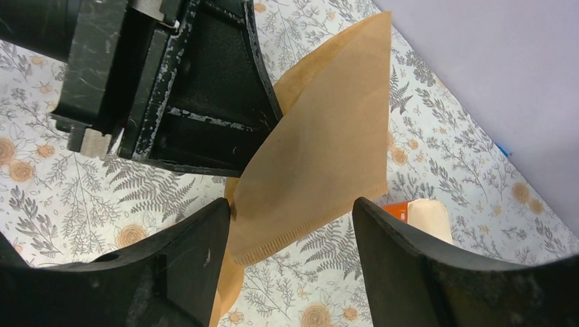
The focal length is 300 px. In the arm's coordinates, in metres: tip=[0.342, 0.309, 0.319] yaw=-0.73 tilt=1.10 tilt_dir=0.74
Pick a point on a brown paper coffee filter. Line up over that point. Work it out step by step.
Brown paper coffee filter: pixel (316, 167)
Spot straight below the gripper: (288, 204)
Gap right in the image ≈ 0.013 m
Gap up in the image ≈ 0.018 m
Image right, in the arm's axes = (cos(yaw), sin(yaw)) = (cos(-0.73), sin(-0.73)) = (0.745, -0.667)
Image up, in the arm's axes = (-sin(yaw), cos(yaw)) = (0.667, 0.745)
Move = gap right * image right + gap up * image up = 0.013 * (0.745, -0.667) + 0.018 * (0.667, 0.745) = (0.022, 0.005) m
Goal = tip + move = (0.342, 0.309) + (0.022, 0.005) = (0.364, 0.314) m
Distance to move = sqrt(0.022^2 + 0.005^2) = 0.023 m
Lined up to begin with (within 0.02 m)? 0.023 >= 0.02, so no
